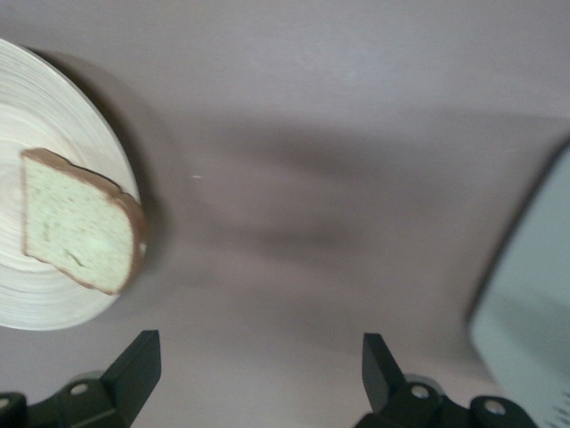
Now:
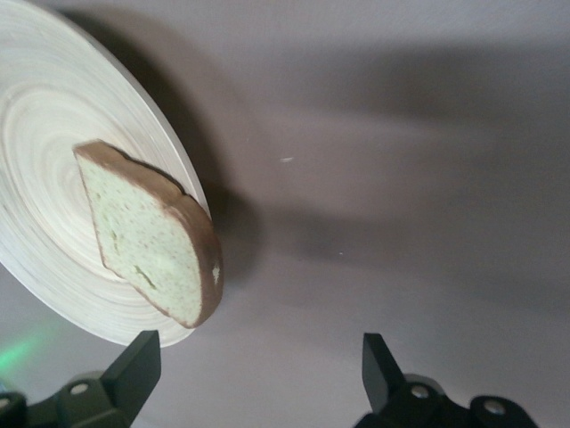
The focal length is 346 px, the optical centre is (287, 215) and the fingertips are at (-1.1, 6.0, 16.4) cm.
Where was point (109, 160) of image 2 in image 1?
[58, 163]
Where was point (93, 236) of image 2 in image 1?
[16, 230]
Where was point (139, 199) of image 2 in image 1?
[86, 193]
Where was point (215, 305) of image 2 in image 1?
[136, 275]
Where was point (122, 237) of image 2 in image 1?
[57, 225]
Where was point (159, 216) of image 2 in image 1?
[104, 205]
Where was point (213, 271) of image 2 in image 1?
[141, 247]
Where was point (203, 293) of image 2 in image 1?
[132, 262]
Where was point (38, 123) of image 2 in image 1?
out of view
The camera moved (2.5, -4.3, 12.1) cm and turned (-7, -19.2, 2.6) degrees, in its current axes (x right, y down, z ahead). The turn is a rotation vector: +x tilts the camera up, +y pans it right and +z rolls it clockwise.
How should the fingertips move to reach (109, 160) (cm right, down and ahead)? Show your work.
Match in image 1: (58, 163)
Lens distortion: small
Without the rotation = (58, 163) rotated by (7, 19.2, -2.6) degrees = (193, 136)
Shift in x = 193 − 109 = 84 px
Pixels from centre = 193 − 287 = -94 px
Depth = (focal length × move right − pixels from centre × move ahead) / shift = (346 × 2.5 − (-94) × 12.1) / 84 = (865 − (-1137.4)) / 84 = 2002.4 / 84 = 23.8 cm
Right of the camera = (x − centre x) × depth / focal length = (109 − 287) × 23.8 / 346 = -12.2 cm
Down from the camera = (y − centre y) × depth / focal length = (160 − 215) × 23.8 / 346 = -3.8 cm
From the fingertips = (right, down, depth) − fingertips = (-12.2, -3.8, 23.8) − (-1.1, 6.0, 16.4) = (-11.1, -9.8, 7.4) cm
If I closed now, would that point be between the fingertips? no
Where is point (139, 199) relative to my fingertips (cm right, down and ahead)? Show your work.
Match in image 1: (86, 193)
Lens distortion: small
Without the rotation = (86, 193) rotated by (7, 19.2, -2.6) degrees = (217, 161)
Shift in x = 217 − 139 = 78 px
Pixels from centre = 217 − 287 = -70 px
Depth = (focal length × move right − pixels from centre × move ahead) / shift = (346 × 2.5 − (-70) × 12.1) / 78 = (865 − (-847)) / 78 = 1712 / 78 = 21.9 cm
Right of the camera = (x − centre x) × depth / focal length = (139 − 287) × 21.9 / 346 = -9.4 cm
Down from the camera = (y − centre y) × depth / focal length = (199 − 215) × 21.9 / 346 = -1.0 cm
From the fingertips = (right, down, depth) − fingertips = (-9.4, -1.0, 21.9) − (-1.1, 6.0, 16.4) = (-8.3, -7.0, 5.5) cm
If I closed now, would that point be between the fingertips? no
